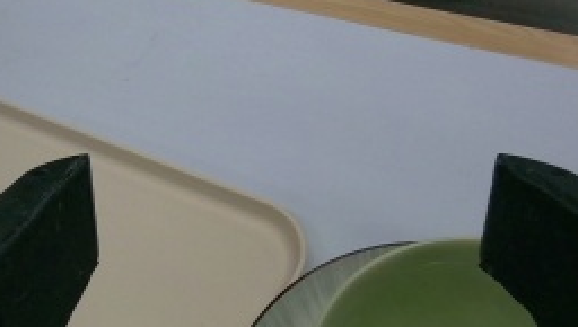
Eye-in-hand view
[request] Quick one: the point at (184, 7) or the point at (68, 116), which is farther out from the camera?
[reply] The point at (184, 7).
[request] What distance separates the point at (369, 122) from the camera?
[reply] 33 cm.
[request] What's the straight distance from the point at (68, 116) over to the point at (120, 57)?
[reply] 8 cm.
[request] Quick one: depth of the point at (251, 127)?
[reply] 33 cm.
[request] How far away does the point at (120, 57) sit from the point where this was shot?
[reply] 39 cm.
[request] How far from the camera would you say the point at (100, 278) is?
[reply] 24 cm.
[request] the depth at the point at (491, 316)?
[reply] 19 cm.
